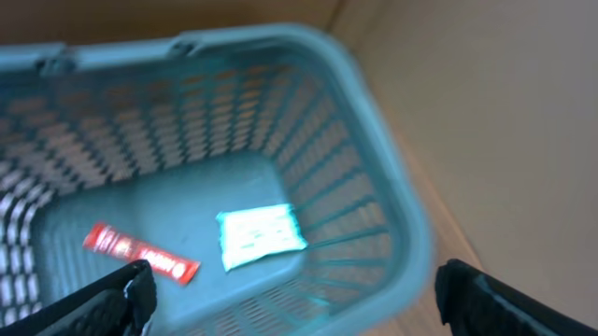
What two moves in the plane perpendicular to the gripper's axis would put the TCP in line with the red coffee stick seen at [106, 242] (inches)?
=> In the tool frame, pointing the fingers straight at the red coffee stick seen at [106, 242] calls for a shift of 10.6in left and 8.0in down.
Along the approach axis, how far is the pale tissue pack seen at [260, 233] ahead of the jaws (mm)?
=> Looks like 313mm.
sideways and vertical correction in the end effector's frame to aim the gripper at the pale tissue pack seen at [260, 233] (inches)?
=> The in-plane displacement from the gripper axis to the pale tissue pack seen at [260, 233] amounts to 2.5in left and 9.1in down.
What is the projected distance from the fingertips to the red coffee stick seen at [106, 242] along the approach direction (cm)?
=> Still 25.9cm.
